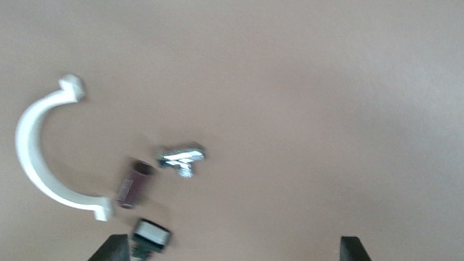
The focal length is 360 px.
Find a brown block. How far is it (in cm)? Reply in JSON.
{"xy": [133, 183], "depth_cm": 46.7}
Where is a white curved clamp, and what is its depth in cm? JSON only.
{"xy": [29, 142], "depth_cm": 46.5}
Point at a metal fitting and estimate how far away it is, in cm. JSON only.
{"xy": [182, 159], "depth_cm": 46.3}
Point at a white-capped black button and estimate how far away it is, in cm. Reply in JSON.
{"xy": [151, 236], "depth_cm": 49.3}
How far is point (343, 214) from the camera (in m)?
0.504
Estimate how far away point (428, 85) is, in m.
0.442
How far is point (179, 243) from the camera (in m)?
0.525
